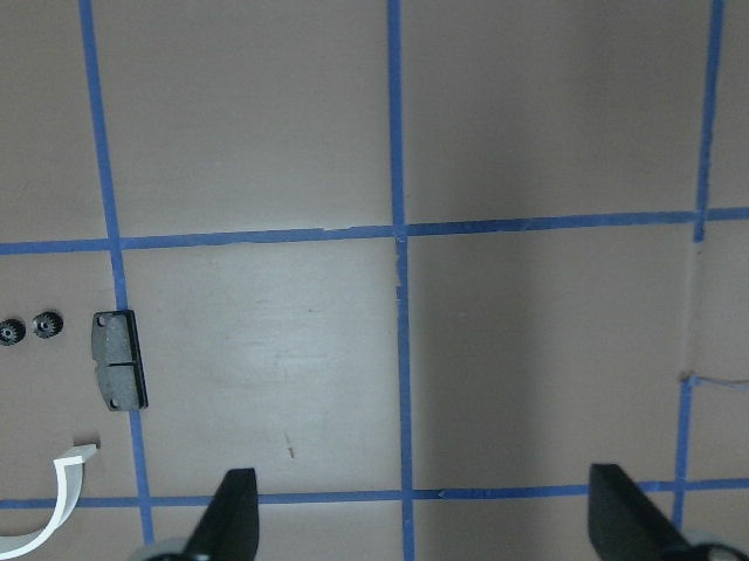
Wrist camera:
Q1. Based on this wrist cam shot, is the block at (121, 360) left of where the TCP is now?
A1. yes

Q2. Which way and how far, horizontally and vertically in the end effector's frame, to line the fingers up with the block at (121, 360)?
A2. left 23.3 cm / down 4.3 cm

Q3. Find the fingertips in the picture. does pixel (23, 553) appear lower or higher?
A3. lower

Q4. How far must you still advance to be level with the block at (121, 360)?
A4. about 29.8 cm

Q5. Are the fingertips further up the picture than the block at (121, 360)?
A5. no

